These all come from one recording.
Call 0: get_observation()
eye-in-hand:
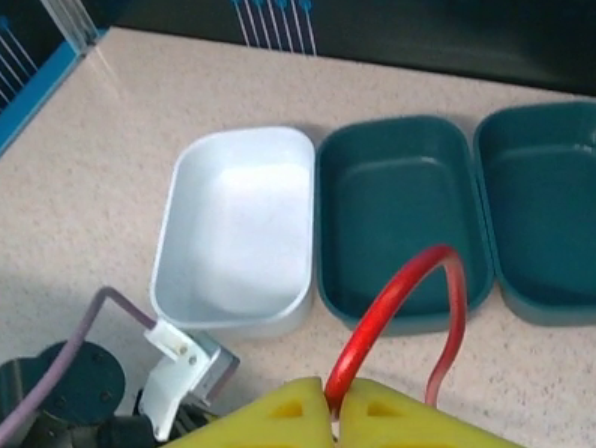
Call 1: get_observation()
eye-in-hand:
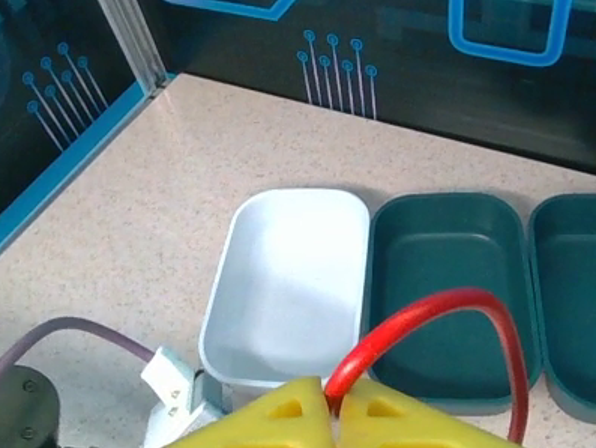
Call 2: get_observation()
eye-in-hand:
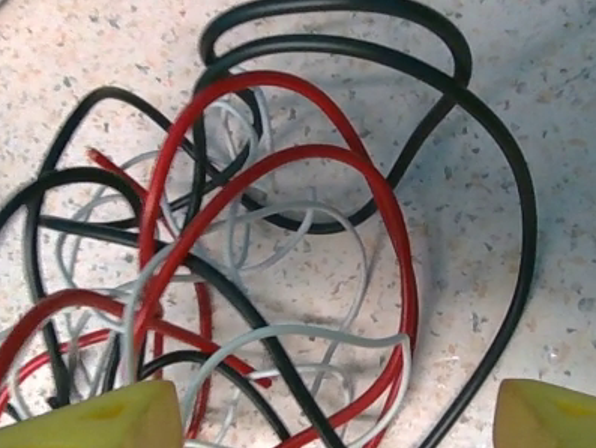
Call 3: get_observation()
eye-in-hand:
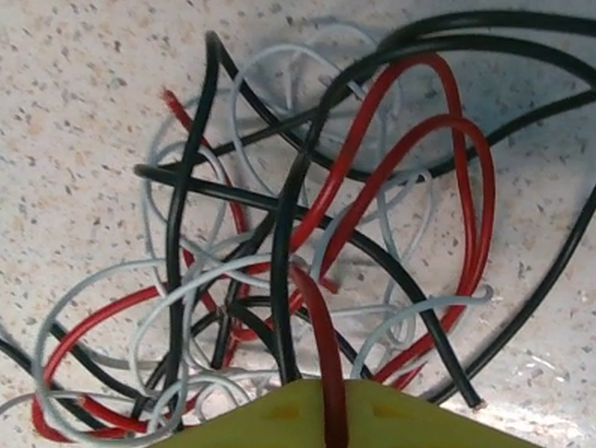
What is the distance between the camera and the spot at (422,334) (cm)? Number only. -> 17.8
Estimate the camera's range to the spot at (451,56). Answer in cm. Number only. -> 16.3
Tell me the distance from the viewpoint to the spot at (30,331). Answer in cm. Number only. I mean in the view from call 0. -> 67.4
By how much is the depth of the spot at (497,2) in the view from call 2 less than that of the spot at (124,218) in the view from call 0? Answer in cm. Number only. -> 59.7
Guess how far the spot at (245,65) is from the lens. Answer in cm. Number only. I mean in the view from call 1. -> 92.1
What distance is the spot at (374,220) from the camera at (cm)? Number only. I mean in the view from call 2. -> 15.8
